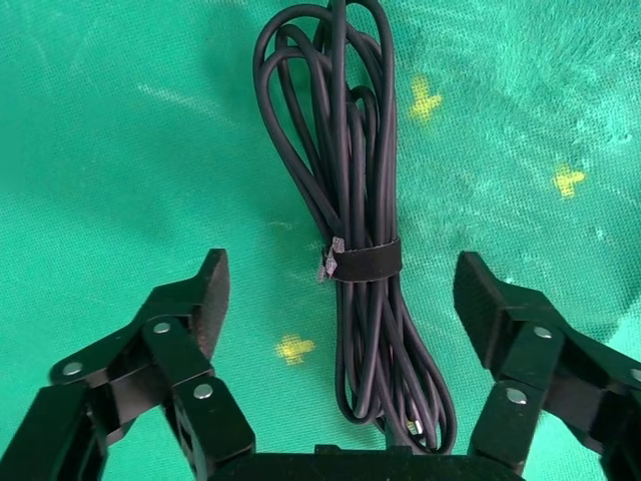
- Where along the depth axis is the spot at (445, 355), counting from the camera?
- 18.4 cm
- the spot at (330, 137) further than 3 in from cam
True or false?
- true
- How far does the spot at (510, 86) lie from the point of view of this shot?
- 15.7 cm
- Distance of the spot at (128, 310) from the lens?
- 19.0 cm
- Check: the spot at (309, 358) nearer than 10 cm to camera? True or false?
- false
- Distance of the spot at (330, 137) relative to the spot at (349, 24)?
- 3.7 cm
